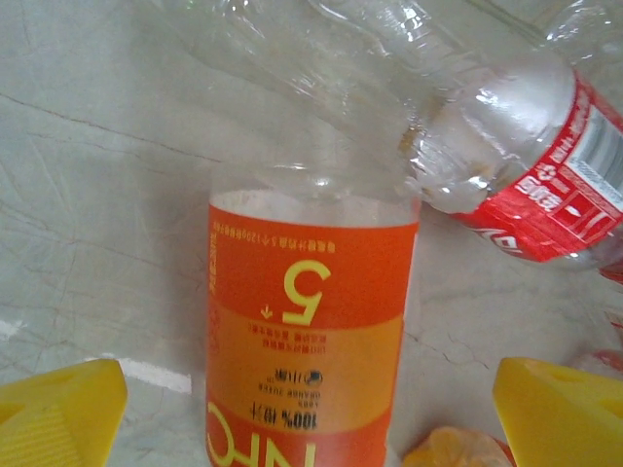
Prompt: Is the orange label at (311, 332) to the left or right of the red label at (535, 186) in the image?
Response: left

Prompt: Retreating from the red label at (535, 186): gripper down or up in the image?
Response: down

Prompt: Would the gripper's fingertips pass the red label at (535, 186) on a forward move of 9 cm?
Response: Yes.

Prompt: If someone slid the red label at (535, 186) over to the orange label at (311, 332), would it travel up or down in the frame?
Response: down

